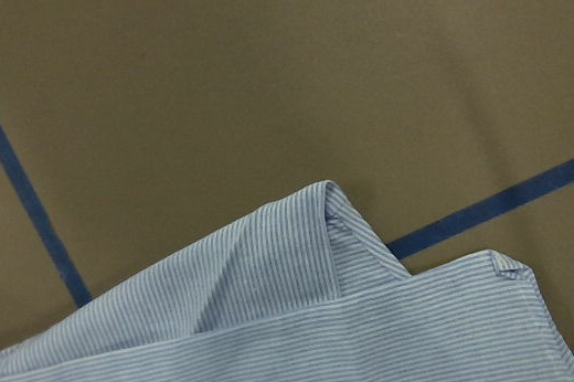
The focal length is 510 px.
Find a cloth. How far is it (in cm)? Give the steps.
Location: (437, 378)
Edge pixels: (25, 343), (563, 343)
Apparent size = 563 - 25 = 538 px
Real size: about 25.9 cm
Depth = focal length * real size / apparent size = 510 * 25.9 / 538 = 24.6 cm
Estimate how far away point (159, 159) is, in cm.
24.9
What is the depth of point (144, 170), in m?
0.25
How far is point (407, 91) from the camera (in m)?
0.23
